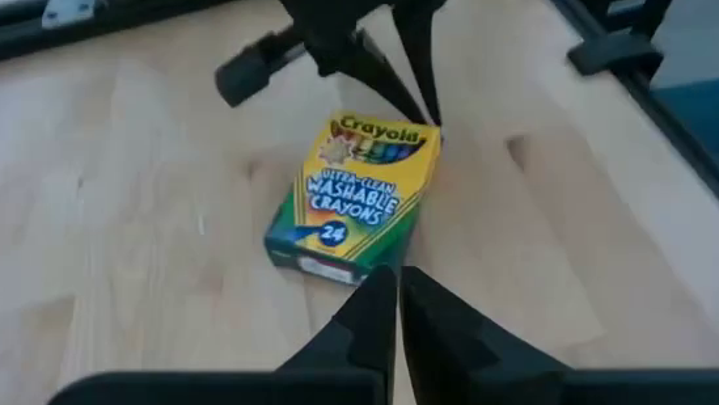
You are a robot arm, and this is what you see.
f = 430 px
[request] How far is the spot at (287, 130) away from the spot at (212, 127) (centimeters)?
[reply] 6.0 centimeters
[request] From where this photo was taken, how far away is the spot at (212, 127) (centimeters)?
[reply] 32.1 centimeters
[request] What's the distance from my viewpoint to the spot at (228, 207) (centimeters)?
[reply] 27.6 centimeters
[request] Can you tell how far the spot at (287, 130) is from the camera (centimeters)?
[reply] 30.8 centimeters
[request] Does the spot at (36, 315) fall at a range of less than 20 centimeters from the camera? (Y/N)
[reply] N
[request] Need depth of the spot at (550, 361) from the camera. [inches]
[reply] 2.4 inches
